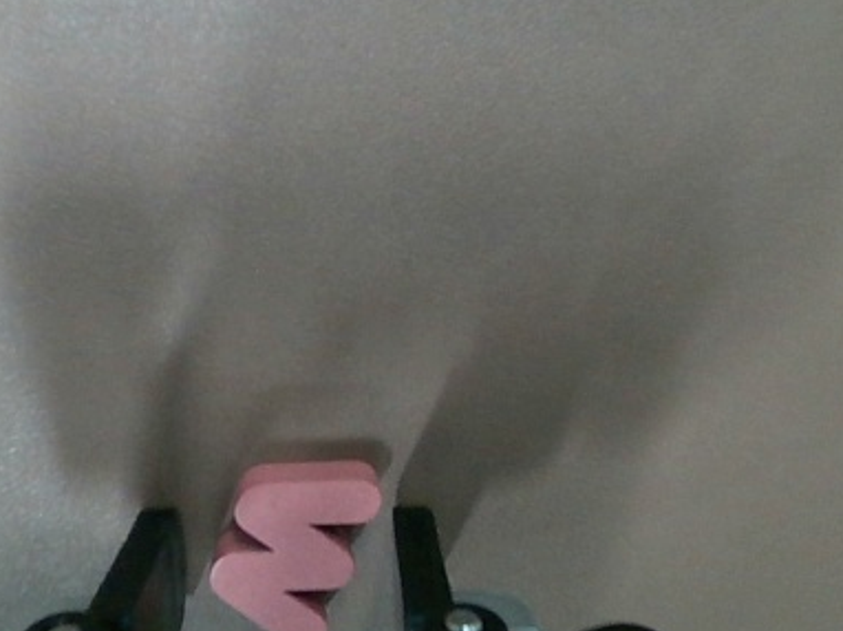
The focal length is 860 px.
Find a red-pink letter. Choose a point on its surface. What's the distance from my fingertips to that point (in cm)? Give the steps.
Where the fingertips would meet: at (288, 548), depth ≈ 16.4 cm
Red-pink letter: at (296, 554), depth ≈ 14.9 cm
Forward = object depth − fingertip depth = 14.9 − 16.4 = -1.5 cm
Right of the fingertips ≈ 0.2 cm
Down from the fingertips ≈ -0.4 cm
Straight-line distance = √(forward² + right² + down²) = √((-1.5)² + 0.2² + (-0.4)²) = 1.6 cm
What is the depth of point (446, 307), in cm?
14.9
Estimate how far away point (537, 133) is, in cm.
14.3
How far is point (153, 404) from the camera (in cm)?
15.0
